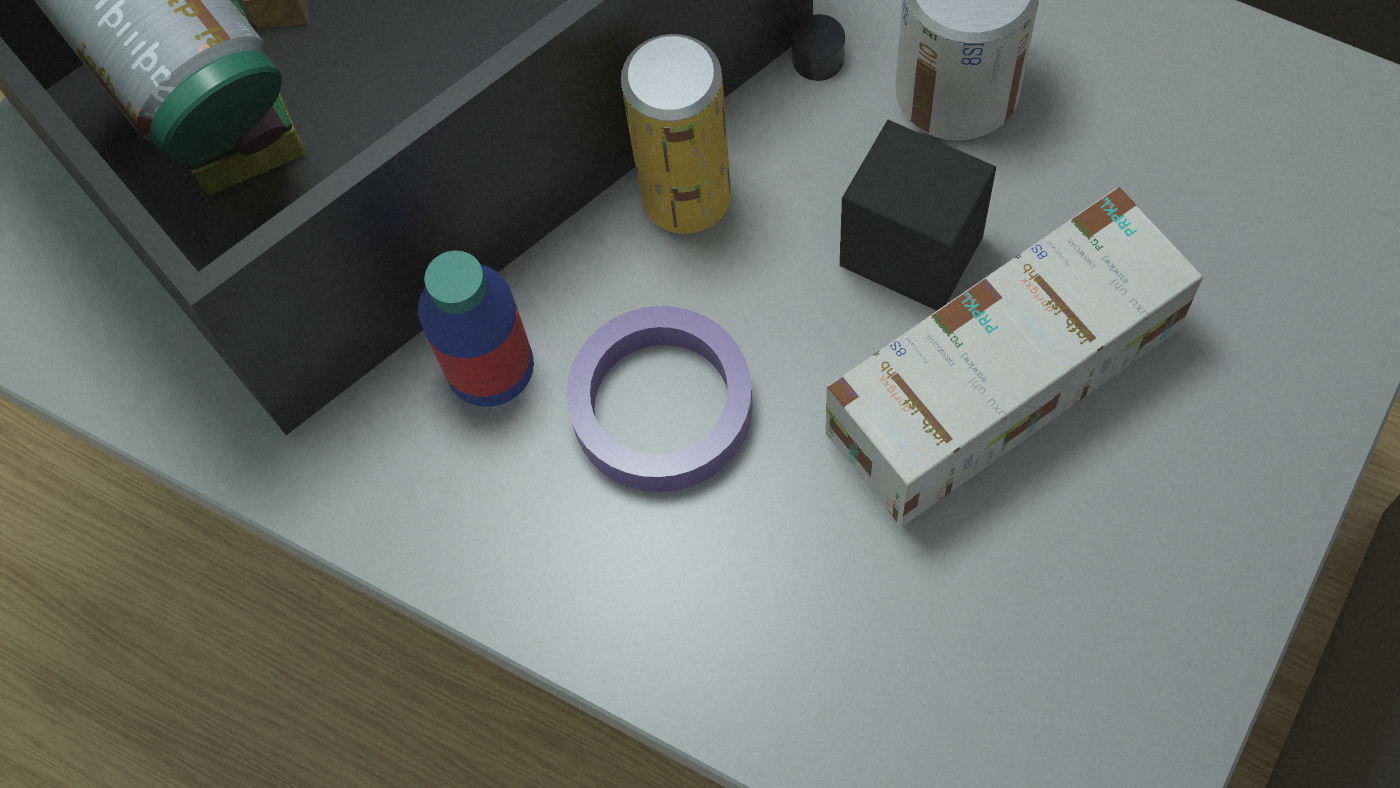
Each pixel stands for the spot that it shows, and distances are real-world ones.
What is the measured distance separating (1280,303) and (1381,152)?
0.118 meters

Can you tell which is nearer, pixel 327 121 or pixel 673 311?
pixel 673 311

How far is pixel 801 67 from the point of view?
1082 mm

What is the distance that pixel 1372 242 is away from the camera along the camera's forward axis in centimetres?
102.7

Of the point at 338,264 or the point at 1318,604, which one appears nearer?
the point at 338,264

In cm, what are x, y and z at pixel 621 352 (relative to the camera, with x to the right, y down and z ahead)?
(-4.4, -2.3, 101.8)

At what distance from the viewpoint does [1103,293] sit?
94.8 centimetres

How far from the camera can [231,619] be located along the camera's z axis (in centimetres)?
162.0

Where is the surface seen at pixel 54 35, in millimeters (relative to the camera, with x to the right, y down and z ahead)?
(-389, -216, 1085)

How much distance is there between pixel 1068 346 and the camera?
93.8cm

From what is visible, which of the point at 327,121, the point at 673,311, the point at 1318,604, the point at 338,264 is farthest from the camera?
the point at 1318,604

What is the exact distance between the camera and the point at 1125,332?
0.941 metres

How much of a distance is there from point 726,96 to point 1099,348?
0.290 meters

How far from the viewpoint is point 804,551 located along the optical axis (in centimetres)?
97.4

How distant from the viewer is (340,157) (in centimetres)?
108.3

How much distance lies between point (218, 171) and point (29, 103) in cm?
16.0

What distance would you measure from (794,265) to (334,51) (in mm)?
320
